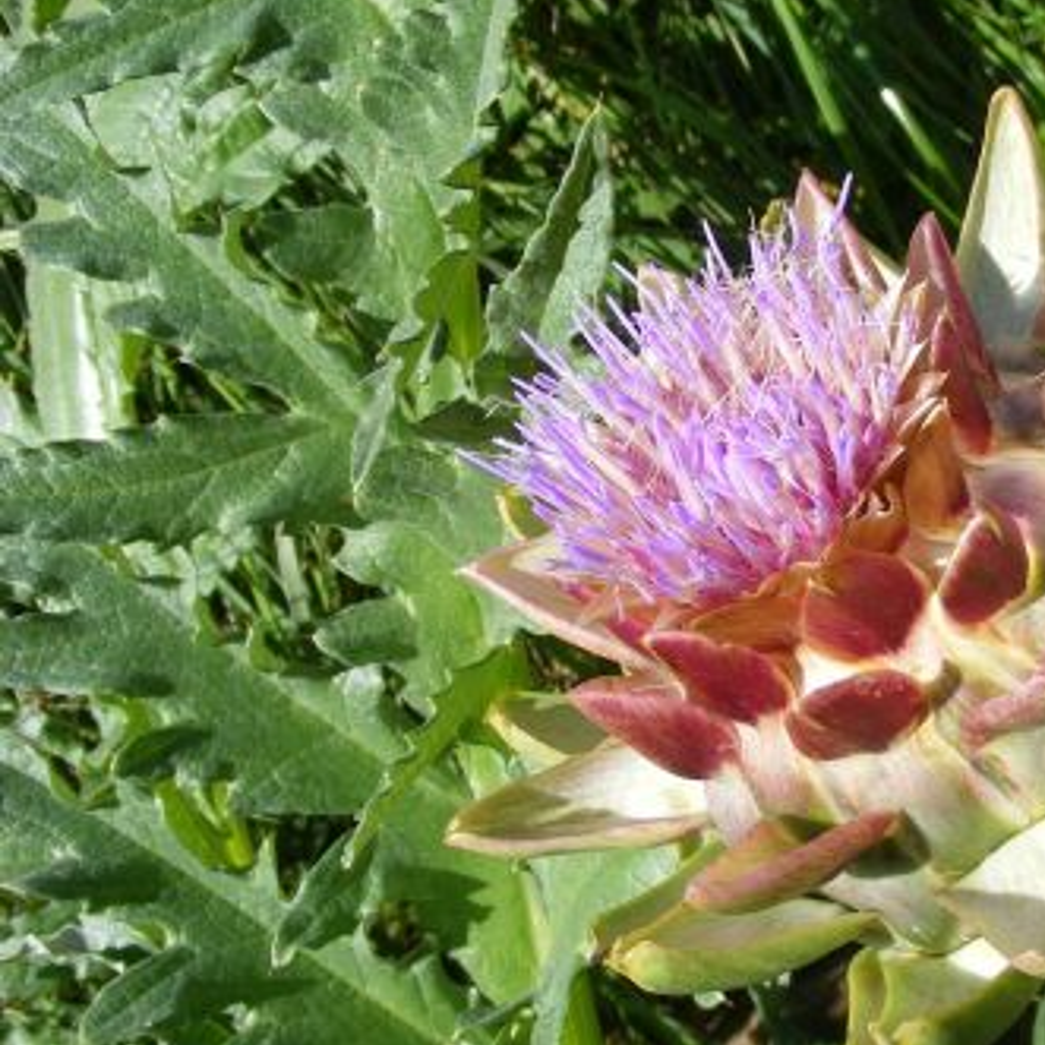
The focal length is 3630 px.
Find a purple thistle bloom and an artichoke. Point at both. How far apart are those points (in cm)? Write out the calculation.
Purple thistle bloom: at (718, 421), depth ≈ 46.2 cm
Artichoke: at (955, 614), depth ≈ 43.9 cm
Difference in the image plane ≈ 3.8 cm
Depth difference = 46.2 - 43.9 = 2.3 cm
Distance = √(difference in the image plane² + depth difference²) = √(3.8² + 2.3²) = 4.4 cm
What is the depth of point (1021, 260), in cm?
48.6
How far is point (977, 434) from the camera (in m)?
0.451
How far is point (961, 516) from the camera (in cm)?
44.7
